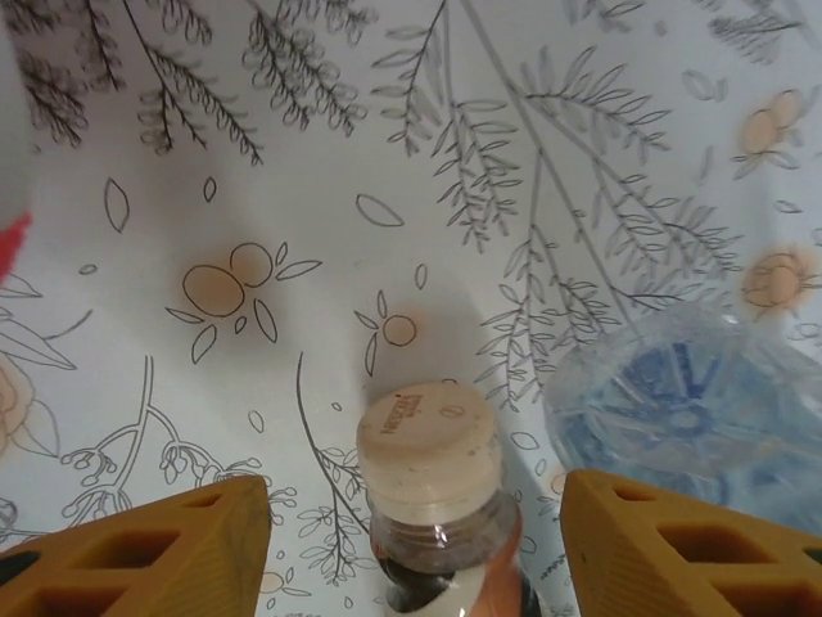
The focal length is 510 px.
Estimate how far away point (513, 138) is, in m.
0.11
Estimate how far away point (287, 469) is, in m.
0.13
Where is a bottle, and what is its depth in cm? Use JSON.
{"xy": [446, 526], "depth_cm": 10.6}
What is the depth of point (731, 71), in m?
0.11
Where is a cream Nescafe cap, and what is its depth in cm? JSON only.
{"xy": [427, 440], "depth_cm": 10.5}
